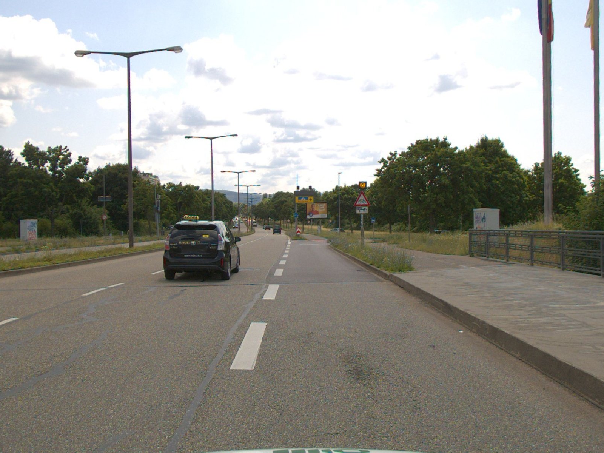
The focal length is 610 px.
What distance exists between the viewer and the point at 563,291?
11.7 metres

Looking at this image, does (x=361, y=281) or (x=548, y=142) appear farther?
(x=548, y=142)

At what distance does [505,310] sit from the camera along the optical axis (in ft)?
31.4

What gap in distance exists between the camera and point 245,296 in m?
12.6

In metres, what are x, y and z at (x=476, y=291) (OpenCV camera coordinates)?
(3.48, 1.23, 12.20)

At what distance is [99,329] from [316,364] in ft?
11.7

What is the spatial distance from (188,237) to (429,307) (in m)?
6.56

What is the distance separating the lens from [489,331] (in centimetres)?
866

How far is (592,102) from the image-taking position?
3430 cm

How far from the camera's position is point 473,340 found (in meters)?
8.27

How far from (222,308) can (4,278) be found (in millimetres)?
8264

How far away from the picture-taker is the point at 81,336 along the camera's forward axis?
792 centimetres

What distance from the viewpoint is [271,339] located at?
26.6ft

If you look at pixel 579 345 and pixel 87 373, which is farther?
pixel 579 345

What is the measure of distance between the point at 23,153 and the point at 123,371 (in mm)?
74946

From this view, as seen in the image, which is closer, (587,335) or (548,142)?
(587,335)

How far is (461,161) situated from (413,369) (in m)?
72.4

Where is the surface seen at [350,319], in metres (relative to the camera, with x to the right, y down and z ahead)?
(0.77, 1.42, 9.84)

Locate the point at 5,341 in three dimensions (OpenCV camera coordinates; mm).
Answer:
(-3739, 1378, 7622)

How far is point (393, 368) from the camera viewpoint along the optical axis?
656cm

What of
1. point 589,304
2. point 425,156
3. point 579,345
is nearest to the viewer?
point 579,345

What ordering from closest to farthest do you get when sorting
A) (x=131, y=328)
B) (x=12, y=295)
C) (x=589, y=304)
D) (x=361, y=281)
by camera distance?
(x=131, y=328), (x=589, y=304), (x=12, y=295), (x=361, y=281)

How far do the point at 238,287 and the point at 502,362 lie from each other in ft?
26.9
